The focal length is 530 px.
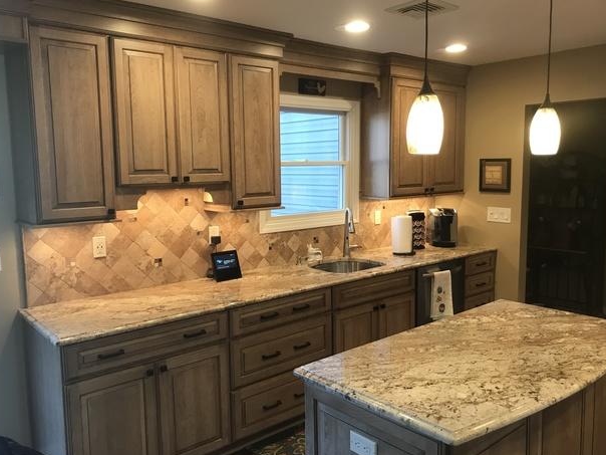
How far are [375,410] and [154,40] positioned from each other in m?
2.25

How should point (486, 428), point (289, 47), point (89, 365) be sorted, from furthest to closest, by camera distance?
point (289, 47) > point (89, 365) > point (486, 428)

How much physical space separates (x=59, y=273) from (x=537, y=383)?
2.43 m

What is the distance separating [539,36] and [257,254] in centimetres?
247

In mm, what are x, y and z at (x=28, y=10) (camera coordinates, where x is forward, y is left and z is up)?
(2441, 1258, 994)

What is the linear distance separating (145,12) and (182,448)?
230cm

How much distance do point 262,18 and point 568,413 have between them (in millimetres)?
2520

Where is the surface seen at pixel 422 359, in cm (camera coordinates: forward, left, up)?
(210, -48, -52)

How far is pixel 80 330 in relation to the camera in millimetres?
2438

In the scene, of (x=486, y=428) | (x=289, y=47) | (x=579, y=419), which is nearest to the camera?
(x=486, y=428)

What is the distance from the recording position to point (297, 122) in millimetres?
4102

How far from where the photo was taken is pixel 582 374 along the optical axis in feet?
6.26

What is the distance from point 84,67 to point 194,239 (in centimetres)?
125

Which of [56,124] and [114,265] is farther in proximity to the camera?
[114,265]

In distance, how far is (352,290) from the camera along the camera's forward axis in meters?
3.56

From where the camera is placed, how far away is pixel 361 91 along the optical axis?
4435 millimetres

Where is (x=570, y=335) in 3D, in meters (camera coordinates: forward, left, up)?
(2.35, -1.19, -0.48)

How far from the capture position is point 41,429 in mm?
2747

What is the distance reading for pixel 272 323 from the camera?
3.14m

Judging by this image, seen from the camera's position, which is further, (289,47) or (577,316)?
(289,47)

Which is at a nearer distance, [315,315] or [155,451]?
[155,451]

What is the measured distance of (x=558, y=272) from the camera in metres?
5.82

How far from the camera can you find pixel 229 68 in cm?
320
